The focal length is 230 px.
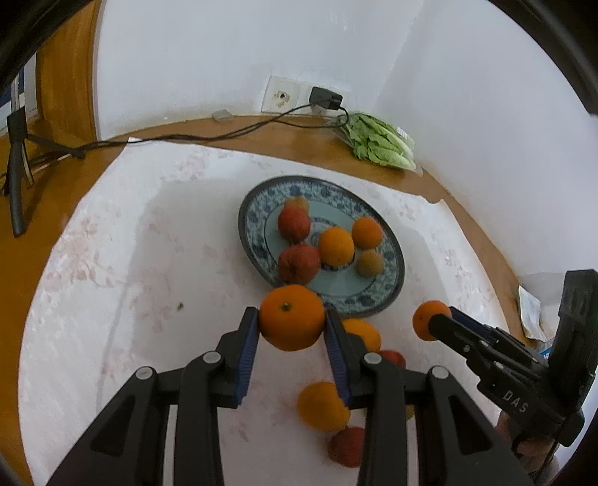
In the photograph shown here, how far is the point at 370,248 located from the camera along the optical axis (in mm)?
226

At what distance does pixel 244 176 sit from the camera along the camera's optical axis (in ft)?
0.880

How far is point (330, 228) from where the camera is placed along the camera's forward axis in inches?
7.80

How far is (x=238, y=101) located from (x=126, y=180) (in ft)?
0.947

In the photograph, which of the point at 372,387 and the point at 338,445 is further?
the point at 338,445

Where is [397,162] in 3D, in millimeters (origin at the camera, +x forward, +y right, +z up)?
(424, 229, 199)

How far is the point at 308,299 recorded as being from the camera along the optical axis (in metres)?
0.113

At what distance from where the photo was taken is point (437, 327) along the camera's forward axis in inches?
5.53

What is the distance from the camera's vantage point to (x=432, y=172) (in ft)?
1.824

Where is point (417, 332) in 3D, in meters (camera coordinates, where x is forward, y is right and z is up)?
(0.161, 0.105, -0.064)

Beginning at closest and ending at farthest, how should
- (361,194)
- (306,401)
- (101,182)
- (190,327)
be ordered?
(306,401) → (190,327) → (101,182) → (361,194)

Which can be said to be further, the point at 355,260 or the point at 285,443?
the point at 355,260

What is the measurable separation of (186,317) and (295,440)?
4.51 inches

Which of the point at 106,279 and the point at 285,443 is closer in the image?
the point at 285,443

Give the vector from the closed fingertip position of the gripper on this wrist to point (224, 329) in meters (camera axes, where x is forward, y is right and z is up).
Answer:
(0.021, -0.046, -0.018)

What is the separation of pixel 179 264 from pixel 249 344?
0.109 m

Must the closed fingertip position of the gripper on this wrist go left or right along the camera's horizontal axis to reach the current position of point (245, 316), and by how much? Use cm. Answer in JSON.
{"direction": "left", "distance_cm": 2.1}

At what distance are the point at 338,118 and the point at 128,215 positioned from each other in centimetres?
43.9

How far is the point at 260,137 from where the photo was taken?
35.5cm

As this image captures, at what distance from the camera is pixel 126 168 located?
8.62 inches

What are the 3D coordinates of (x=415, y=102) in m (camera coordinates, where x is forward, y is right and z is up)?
(0.497, 0.373, 0.457)

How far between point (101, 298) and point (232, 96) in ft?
1.341

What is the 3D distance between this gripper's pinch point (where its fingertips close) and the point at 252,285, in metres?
0.058

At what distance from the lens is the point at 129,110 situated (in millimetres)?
248

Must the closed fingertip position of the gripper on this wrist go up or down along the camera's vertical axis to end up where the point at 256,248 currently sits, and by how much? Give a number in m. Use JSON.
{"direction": "up", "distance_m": 0.041}

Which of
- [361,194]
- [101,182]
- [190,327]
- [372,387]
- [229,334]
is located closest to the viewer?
[372,387]

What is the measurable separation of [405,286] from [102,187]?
0.365 m
